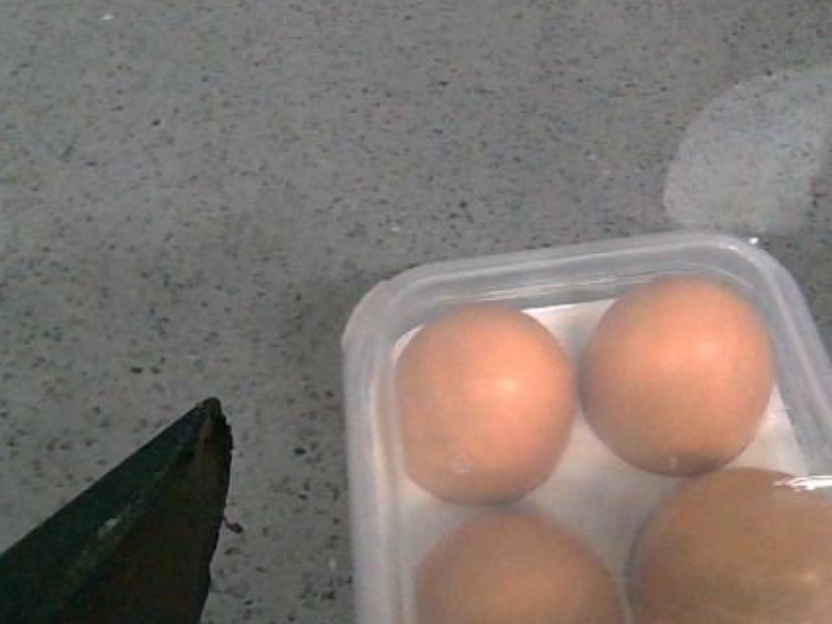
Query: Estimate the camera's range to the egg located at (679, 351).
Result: Roughly 15.7 cm.
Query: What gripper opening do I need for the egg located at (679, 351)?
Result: About 3.9 cm across.
